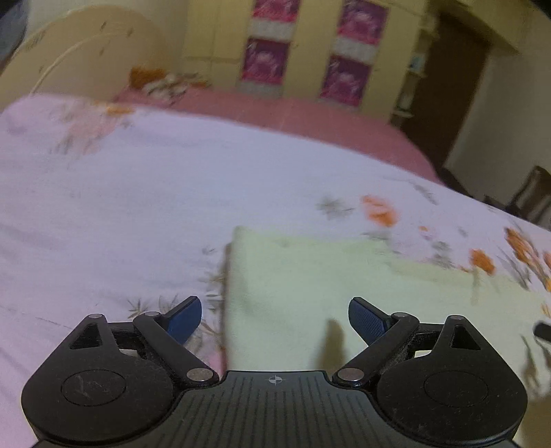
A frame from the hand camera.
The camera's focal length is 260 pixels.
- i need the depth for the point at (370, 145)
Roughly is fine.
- 48 in.
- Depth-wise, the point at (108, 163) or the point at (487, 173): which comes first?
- The point at (108, 163).
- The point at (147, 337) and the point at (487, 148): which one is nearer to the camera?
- The point at (147, 337).
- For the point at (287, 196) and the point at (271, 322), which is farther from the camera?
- The point at (287, 196).
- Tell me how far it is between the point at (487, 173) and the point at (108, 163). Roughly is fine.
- 128 in.
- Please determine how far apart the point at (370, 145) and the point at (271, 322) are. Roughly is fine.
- 51 in.
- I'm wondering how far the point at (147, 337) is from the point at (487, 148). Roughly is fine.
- 134 in.
